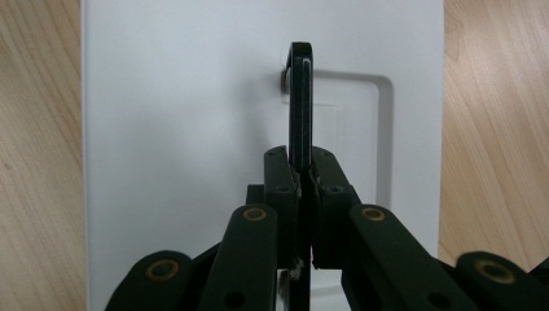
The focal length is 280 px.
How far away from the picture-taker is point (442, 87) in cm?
19.2

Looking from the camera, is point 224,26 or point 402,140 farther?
point 402,140

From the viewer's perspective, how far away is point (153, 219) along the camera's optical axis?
0.149m

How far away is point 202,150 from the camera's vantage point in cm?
15.5

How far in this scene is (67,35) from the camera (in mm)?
139

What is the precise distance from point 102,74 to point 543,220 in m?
0.315

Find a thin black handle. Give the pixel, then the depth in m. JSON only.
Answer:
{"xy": [299, 103], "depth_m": 0.093}

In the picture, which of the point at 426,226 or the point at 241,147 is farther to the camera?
the point at 426,226

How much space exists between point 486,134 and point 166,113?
8.53 inches

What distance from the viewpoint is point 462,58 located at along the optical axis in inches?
7.74

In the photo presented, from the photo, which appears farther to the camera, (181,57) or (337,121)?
(337,121)

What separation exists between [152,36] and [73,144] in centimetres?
6.8

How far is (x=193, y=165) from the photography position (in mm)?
153

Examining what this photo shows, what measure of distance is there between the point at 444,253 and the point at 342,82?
0.137 meters

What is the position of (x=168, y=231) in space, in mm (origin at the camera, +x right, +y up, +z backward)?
(-56, -41, -150)

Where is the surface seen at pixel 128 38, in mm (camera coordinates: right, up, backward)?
(-76, 61, -146)

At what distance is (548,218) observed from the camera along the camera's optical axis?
0.215 m

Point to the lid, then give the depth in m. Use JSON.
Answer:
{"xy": [180, 130], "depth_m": 0.152}

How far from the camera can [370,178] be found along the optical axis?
179 mm
